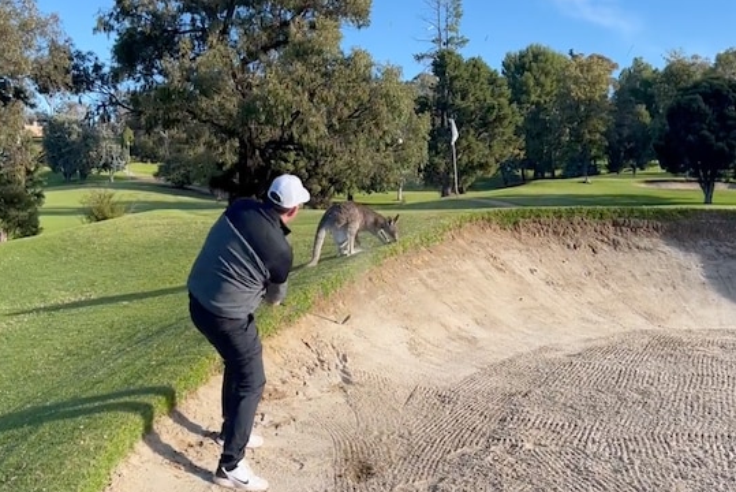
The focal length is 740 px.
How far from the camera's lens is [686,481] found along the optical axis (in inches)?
243

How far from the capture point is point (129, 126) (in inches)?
1573

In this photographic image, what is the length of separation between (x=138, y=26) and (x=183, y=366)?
28.5 metres

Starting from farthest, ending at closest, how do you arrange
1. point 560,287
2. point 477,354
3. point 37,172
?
point 37,172 > point 560,287 > point 477,354

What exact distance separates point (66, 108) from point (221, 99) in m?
12.5

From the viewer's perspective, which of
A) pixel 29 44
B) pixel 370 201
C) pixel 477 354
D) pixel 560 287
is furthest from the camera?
pixel 370 201

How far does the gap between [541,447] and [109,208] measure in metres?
27.8

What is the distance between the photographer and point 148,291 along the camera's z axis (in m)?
14.5

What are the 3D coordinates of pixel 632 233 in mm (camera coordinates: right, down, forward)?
(6058, -296, 16802)

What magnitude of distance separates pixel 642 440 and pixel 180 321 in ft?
20.7

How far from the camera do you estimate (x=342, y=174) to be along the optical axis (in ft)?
117

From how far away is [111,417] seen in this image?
6310mm

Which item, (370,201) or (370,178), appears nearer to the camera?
(370,178)

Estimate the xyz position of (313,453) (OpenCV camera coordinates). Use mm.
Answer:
(-507, 1919, 6796)

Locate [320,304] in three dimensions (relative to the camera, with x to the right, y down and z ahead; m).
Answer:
(-0.67, 0.81, 10.25)

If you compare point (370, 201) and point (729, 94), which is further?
point (370, 201)

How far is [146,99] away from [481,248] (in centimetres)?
2042

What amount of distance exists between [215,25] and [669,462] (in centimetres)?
2967

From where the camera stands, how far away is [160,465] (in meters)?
5.98

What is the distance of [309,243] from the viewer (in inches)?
644

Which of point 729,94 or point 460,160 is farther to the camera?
point 460,160

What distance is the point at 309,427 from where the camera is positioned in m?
7.38

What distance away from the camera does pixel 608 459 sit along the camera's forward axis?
21.8 ft
